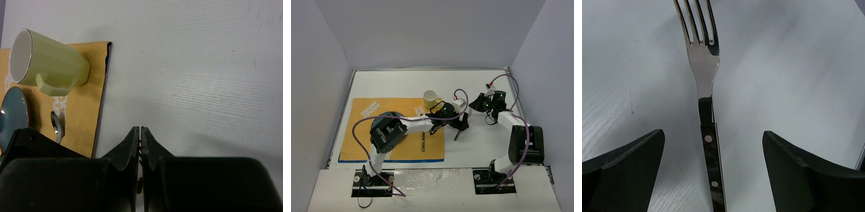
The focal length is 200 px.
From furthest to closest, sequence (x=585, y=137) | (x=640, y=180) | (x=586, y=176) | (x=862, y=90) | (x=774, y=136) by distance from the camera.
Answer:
(x=862, y=90) → (x=585, y=137) → (x=774, y=136) → (x=640, y=180) → (x=586, y=176)

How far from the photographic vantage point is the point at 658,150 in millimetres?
134

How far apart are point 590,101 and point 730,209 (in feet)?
0.554

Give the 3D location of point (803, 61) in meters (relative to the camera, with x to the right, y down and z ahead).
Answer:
(0.112, -0.064, 0.277)

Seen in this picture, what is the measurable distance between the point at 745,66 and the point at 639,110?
0.128 metres

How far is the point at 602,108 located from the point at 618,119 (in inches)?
0.61

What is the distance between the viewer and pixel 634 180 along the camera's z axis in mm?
97

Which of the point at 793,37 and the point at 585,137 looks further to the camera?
the point at 793,37

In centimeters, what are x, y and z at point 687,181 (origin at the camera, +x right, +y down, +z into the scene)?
(-3.5, 7.4, 18.5)

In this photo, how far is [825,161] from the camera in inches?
3.43

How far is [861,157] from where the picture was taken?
30.9 cm

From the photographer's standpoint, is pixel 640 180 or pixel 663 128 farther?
pixel 663 128

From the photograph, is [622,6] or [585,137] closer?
[585,137]

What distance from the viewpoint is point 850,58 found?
329 millimetres

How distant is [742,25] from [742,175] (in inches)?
6.91

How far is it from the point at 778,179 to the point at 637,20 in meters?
0.183

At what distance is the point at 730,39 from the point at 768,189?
7.09 inches

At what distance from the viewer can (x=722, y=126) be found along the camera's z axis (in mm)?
209

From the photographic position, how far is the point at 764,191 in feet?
0.726

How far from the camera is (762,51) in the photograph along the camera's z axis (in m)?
0.247

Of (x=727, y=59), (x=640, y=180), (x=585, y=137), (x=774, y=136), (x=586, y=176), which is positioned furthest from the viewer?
(x=727, y=59)

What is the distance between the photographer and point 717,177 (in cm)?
16.0

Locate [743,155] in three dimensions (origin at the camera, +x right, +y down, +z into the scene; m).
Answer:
(0.022, 0.055, 0.216)
